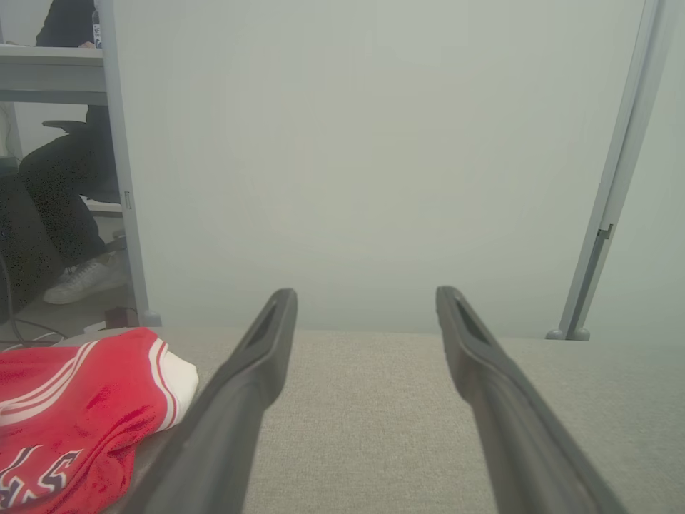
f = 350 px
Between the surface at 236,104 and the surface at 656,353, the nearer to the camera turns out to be the surface at 656,353.
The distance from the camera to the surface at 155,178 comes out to 71.8 cm.
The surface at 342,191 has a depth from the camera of 71.1 cm.
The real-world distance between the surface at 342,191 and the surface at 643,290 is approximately 73.9 cm.
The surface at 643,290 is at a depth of 75.4 cm.
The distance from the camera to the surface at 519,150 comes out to 67.8 cm.
